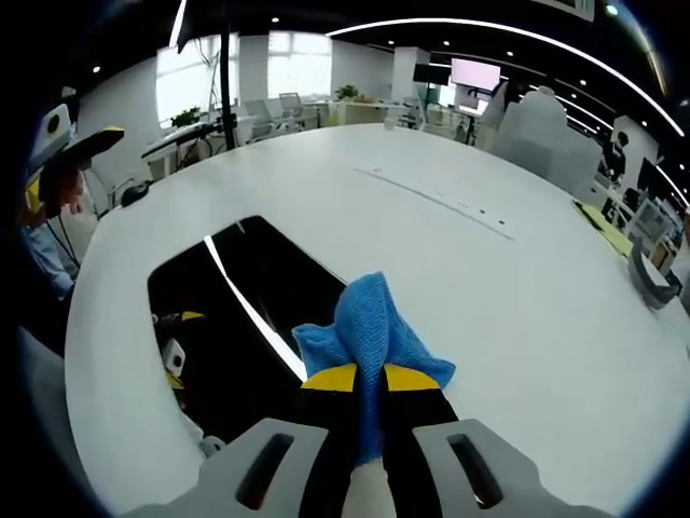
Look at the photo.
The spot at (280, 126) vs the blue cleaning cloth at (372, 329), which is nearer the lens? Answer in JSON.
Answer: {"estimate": "blue cleaning cloth at (372, 329)"}
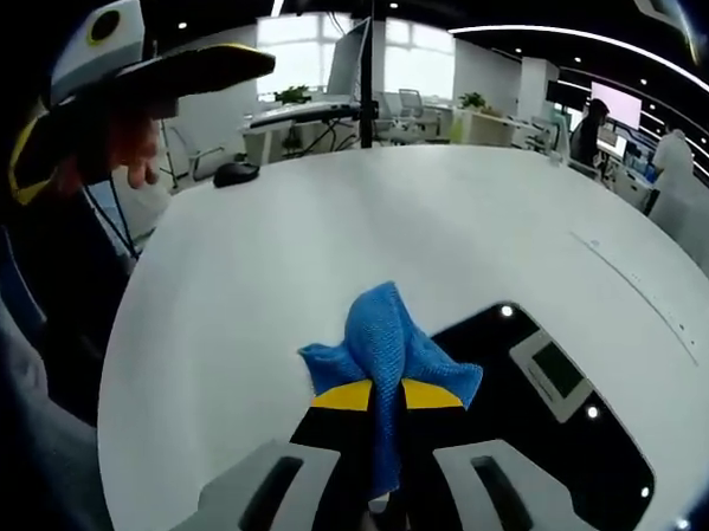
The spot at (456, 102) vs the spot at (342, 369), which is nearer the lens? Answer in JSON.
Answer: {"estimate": "spot at (342, 369)"}
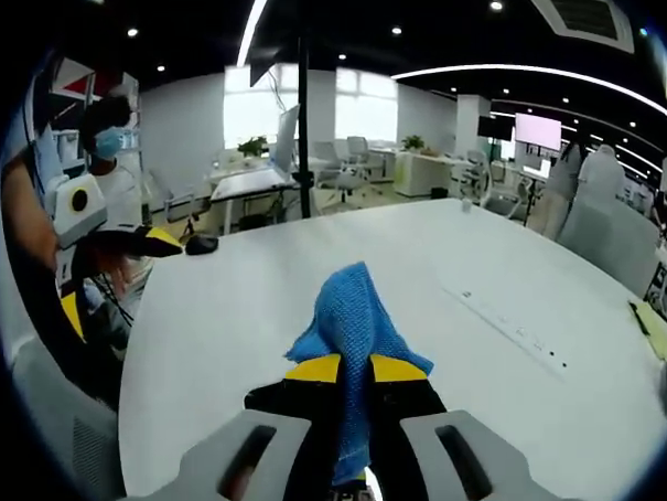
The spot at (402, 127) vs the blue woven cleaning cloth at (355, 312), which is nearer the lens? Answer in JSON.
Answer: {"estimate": "blue woven cleaning cloth at (355, 312)"}
